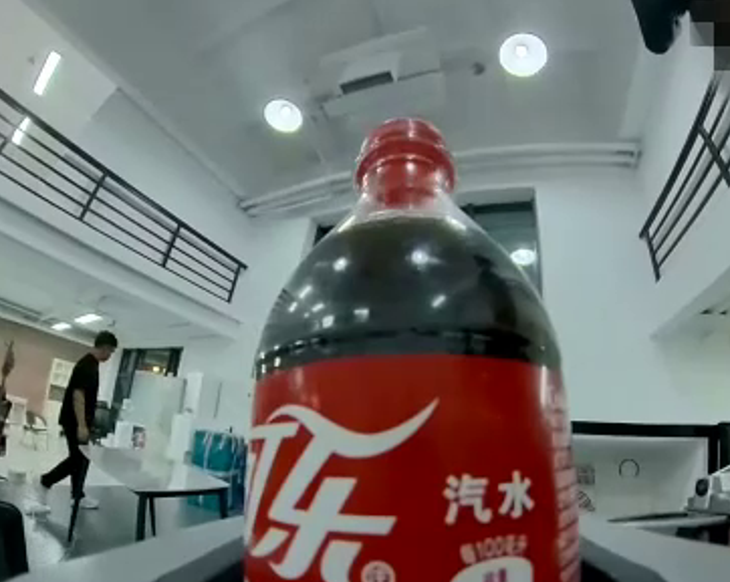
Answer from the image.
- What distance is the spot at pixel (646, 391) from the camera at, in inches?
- 87.2 inches
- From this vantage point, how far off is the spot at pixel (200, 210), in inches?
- 186.6 inches
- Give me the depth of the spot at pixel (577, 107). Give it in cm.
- 340.9 centimetres
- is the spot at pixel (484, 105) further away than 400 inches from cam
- no
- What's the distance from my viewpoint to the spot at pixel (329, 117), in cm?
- 442.0 centimetres
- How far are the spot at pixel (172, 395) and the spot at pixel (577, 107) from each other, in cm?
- 712.6 centimetres
